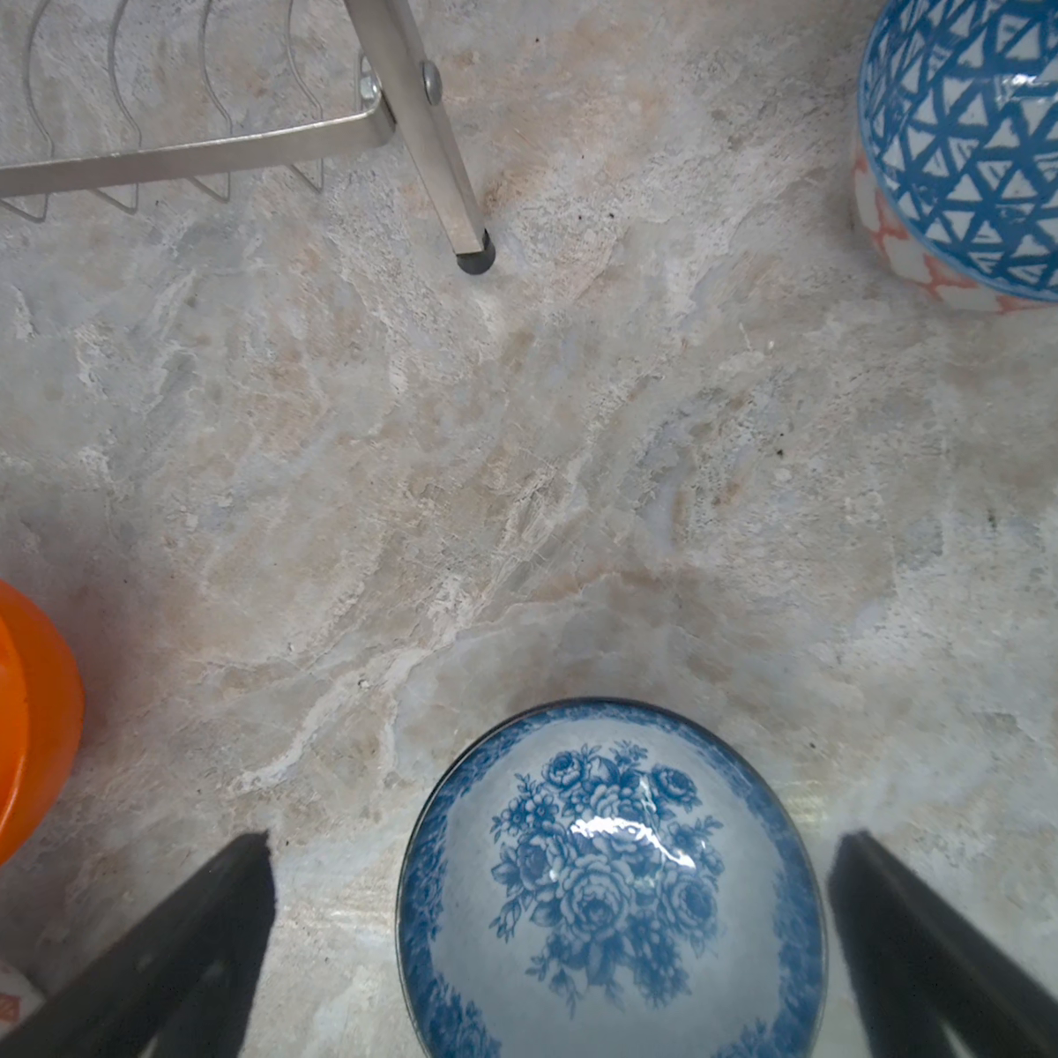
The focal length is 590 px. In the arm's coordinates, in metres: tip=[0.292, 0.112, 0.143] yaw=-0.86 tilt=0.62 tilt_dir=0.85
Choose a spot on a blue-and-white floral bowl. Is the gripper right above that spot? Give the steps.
Blue-and-white floral bowl: at (608, 879)
Going straight down, the gripper lands at: (578, 739)
Error right in the image ≈ 0.009 m
Error up in the image ≈ -0.048 m
Image right, in the arm's axes = (cos(yaw), sin(yaw)) = (cos(-0.86), sin(-0.86)) = (0.652, -0.758)
Image up, in the arm's axes = (-sin(yaw), cos(yaw)) = (0.758, 0.652)
Move = error right × image right + error up × image up = 0.009 × (0.652, -0.758) + (-0.048) × (0.758, 0.652) = (-0.031, -0.038) m
New position = tip + move = (0.292, 0.112) + (-0.031, -0.038) = (0.261, 0.074) m
Distance to move = √((-0.031)² + (-0.038)²) = 0.049 m
Lined up (within 0.02 m)? 0.049 ≥ 0.02, so no
